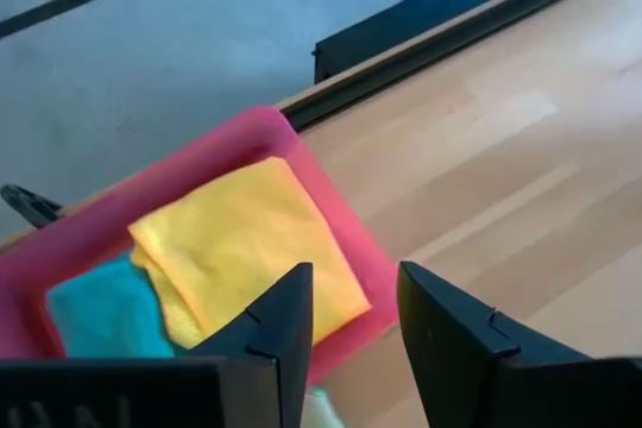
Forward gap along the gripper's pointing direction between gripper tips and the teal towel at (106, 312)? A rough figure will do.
It's 0.14 metres.
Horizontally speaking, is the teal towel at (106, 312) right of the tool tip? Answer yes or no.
No.
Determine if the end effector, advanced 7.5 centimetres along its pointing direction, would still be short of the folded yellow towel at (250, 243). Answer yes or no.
Yes.
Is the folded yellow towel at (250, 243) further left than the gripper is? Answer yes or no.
Yes.
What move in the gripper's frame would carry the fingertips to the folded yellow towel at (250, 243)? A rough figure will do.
Go 0.06 metres to the left, 0.07 metres down and 0.18 metres forward.
